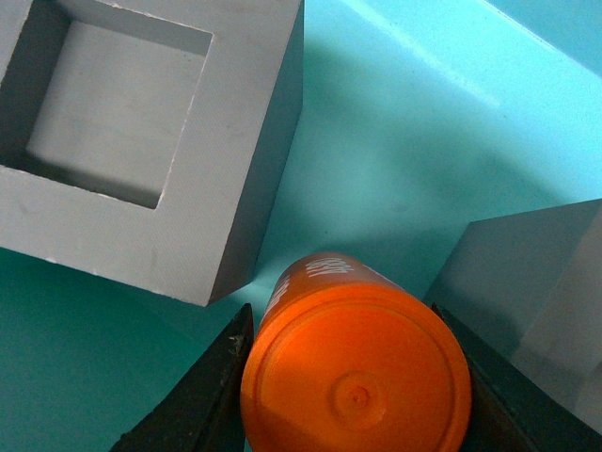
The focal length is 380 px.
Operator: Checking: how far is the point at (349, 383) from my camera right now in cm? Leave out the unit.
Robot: 7.0
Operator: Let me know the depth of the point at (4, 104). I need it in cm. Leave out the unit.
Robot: 9.7
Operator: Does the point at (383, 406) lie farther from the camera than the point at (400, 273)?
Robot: no
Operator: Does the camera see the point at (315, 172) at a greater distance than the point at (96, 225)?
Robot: yes
